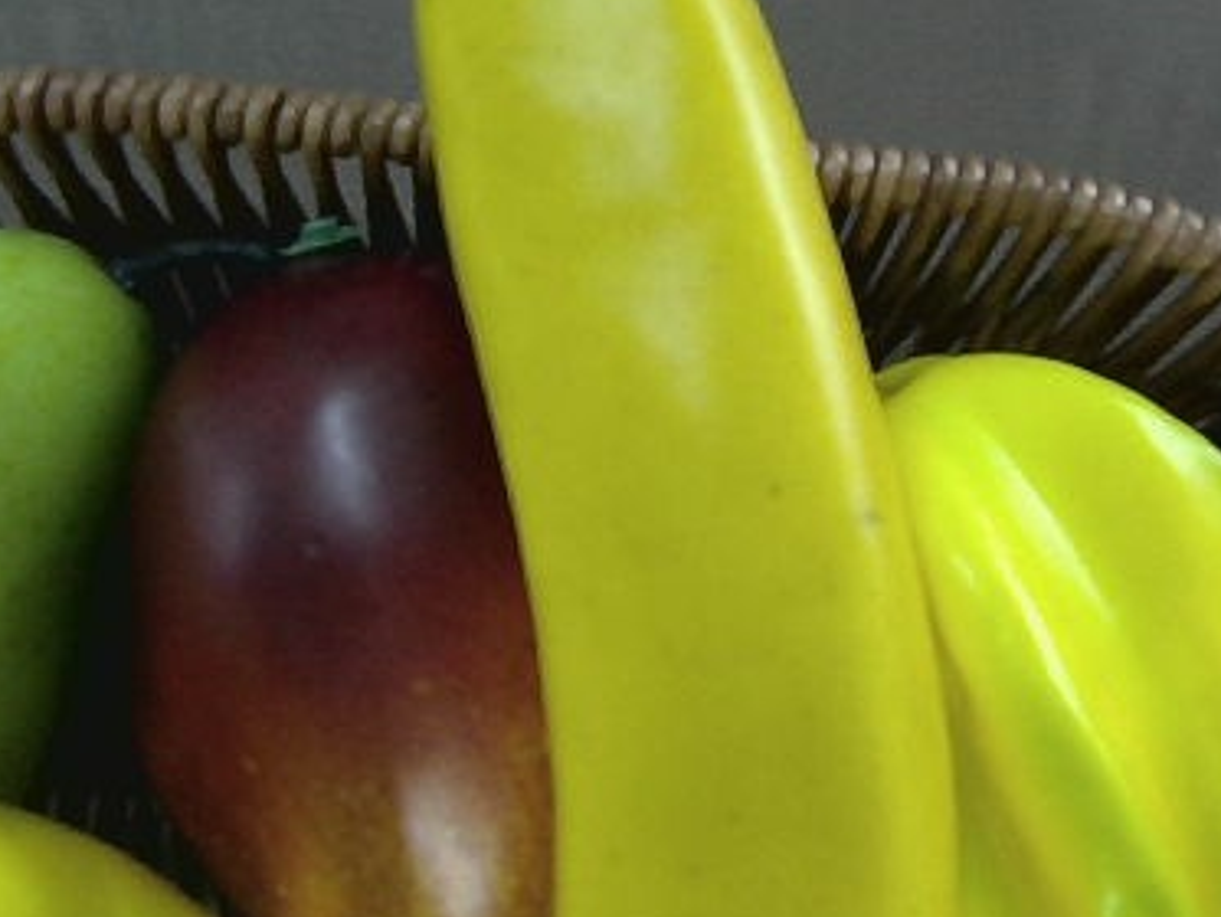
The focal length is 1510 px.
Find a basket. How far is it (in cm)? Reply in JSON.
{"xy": [1183, 276], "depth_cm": 17.3}
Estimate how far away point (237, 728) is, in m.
0.159
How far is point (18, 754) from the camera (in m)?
0.166
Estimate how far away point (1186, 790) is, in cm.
14.1
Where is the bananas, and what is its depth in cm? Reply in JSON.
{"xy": [656, 558], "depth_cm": 12.8}
